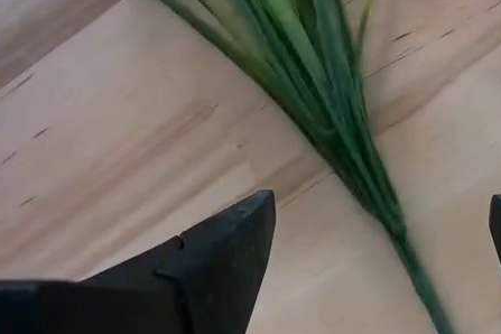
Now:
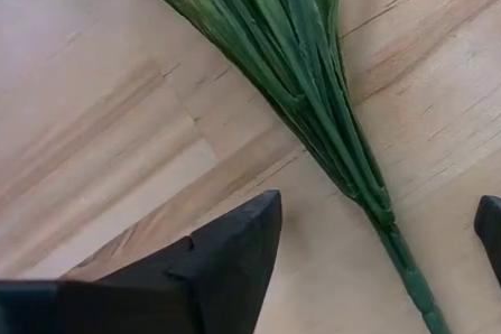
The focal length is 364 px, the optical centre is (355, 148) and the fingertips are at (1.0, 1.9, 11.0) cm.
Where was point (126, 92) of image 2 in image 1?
[180, 122]
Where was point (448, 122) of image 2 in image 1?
[453, 150]
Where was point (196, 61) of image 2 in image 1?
[241, 98]
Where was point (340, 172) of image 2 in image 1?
[362, 192]
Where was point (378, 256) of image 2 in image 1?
[392, 263]
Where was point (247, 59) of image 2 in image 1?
[286, 99]
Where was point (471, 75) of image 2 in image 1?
[470, 112]
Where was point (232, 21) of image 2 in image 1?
[276, 70]
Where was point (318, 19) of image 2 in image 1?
[347, 67]
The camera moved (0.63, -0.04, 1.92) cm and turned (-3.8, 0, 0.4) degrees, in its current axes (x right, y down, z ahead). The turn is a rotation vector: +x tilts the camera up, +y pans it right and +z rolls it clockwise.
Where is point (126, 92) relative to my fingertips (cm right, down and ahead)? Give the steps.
In image 1: (180, 122)
Lens distortion: small
Corrected for the turn = (180, 122) rotated by (3.8, 0, -0.4) degrees = (179, 99)
Parallax in x = 179 − 126 = 53 px
Pixels from centre = 179 − 355 = -176 px
Depth = (focal length × move right − pixels from centre × move ahead) ÷ parallax = (364 × 0.63 − (-176) × 1.92) ÷ 53 = (229.32 − (-337.92)) ÷ 53 = 567.24 ÷ 53 = 10.7 cm
Right of the camera = (x − centre x) × depth ÷ focal length = (126 − 355) × 10.7 ÷ 364 = -6.7 cm
Down from the camera = (y − centre y) × depth ÷ focal length = (92 − 148) × 10.7 ÷ 364 = -1.6 cm
From the fingertips = (right, down, depth) − fingertips = (-6.7, -1.6, 10.7) − (1.0, 1.9, 11.0) = (-7.7, -3.5, -0.3) cm
Between the fingers? no
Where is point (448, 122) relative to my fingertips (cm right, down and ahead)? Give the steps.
In image 1: (453, 150)
Lens distortion: small
Corrected for the turn = (453, 150) rotated by (3.8, 0, -0.4) degrees = (453, 125)
Parallax in x = 453 − 448 = 5 px, too small to triangulate
Depth by eye ≈ 9.8 cm
Right of the camera = (x − centre x) × depth ÷ focal length = (448 − 355) × 9.8 ÷ 364 = 2.5 cm
Down from the camera = (y − centre y) × depth ÷ focal length = (122 − 148) × 9.8 ÷ 364 = -0.7 cm
From the fingertips = (right, down, depth) − fingertips = (2.5, -0.7, 9.8) − (1.0, 1.9, 11.0) = (1.5, -2.6, -1.2) cm
Between the fingers? no
